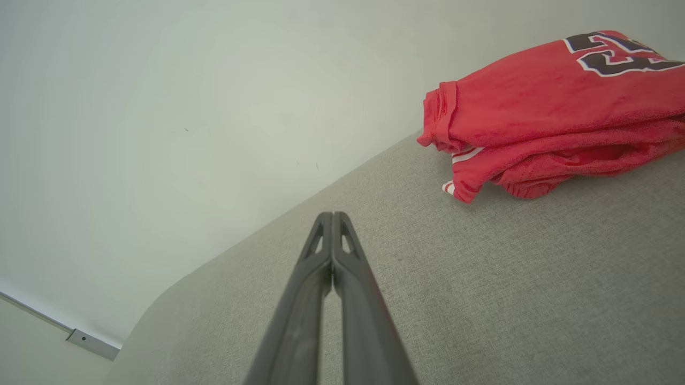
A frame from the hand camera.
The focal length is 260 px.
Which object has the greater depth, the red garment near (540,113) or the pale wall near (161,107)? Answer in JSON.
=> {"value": "pale wall"}
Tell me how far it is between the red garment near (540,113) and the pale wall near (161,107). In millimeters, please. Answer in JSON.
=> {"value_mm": 650}
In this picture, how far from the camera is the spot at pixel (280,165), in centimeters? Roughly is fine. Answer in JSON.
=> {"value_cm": 62}
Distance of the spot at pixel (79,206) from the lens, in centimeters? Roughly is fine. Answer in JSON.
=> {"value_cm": 64}
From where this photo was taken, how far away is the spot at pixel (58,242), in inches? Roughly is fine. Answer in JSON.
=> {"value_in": 27}
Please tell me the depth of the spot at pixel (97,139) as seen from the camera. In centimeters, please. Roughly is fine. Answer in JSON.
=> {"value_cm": 57}
